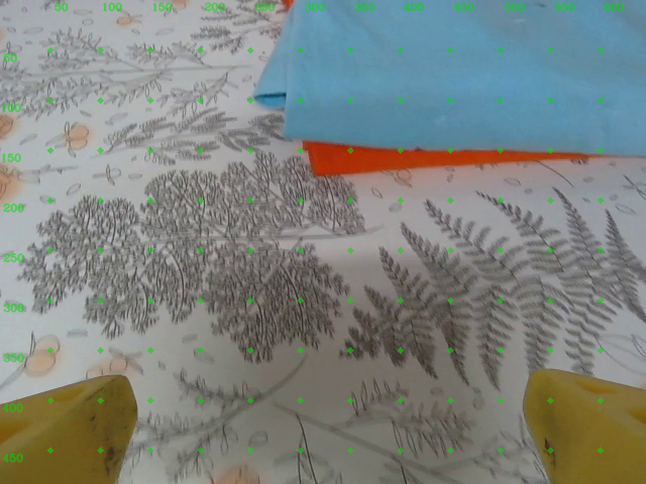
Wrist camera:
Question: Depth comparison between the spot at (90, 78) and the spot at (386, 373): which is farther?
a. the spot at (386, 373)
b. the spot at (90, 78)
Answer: b

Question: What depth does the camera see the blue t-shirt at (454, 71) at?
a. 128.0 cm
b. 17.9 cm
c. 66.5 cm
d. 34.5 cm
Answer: b

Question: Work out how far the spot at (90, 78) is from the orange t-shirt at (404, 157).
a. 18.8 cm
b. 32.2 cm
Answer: a

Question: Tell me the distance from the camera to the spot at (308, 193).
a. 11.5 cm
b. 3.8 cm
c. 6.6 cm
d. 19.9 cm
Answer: d

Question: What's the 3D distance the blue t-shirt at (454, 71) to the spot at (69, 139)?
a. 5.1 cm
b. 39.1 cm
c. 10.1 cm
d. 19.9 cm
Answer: d

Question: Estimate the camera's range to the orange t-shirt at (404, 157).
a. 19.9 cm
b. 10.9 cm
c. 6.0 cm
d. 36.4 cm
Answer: a

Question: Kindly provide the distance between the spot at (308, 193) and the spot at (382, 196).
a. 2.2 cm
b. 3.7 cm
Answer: b

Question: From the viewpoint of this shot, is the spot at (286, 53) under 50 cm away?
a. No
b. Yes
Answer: b

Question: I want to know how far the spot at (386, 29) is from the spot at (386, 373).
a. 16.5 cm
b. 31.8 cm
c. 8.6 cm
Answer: a

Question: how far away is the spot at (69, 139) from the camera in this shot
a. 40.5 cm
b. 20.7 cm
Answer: b

